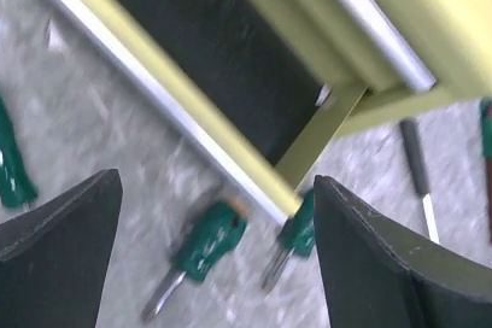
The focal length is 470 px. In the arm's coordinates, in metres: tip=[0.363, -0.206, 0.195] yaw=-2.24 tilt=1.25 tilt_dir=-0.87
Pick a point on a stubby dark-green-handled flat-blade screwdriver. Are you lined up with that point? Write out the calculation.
Stubby dark-green-handled flat-blade screwdriver: pixel (218, 228)
Where the gripper would land if lowered straight down: (77, 230)
Gap right in the image ≈ 0.087 m
Gap up in the image ≈ 0.005 m
Image right, in the arm's axes = (cos(yaw), sin(yaw)) = (cos(-2.24), sin(-2.24)) = (-0.620, -0.784)
Image up, in the arm's axes = (-sin(yaw), cos(yaw)) = (0.784, -0.620)
Move = gap right × image right + gap up × image up = 0.087 × (-0.620, -0.784) + 0.005 × (0.784, -0.620) = (-0.050, -0.071) m
Target = tip + move = (0.363, -0.206) + (-0.050, -0.071) = (0.313, -0.277) m
Length of the move = √((-0.050)² + (-0.071)²) = 0.087 m
Lined up (within 0.02 m)? 0.087 ≥ 0.02, so no
